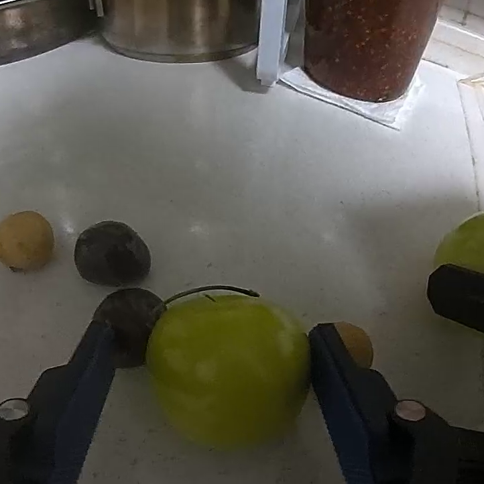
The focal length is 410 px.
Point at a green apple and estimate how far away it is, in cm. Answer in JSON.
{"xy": [228, 358], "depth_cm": 9.5}
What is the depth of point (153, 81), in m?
0.282
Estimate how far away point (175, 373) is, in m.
0.098
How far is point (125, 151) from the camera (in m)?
0.226
